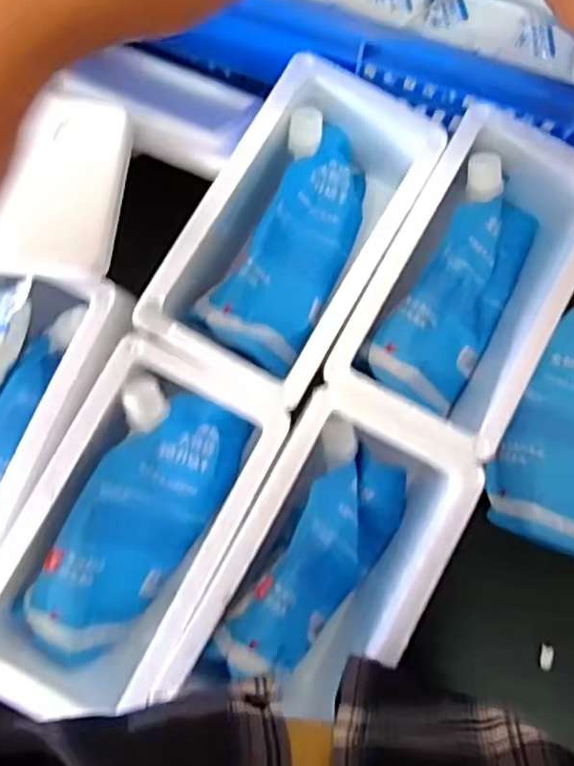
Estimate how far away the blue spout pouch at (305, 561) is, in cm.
47.0
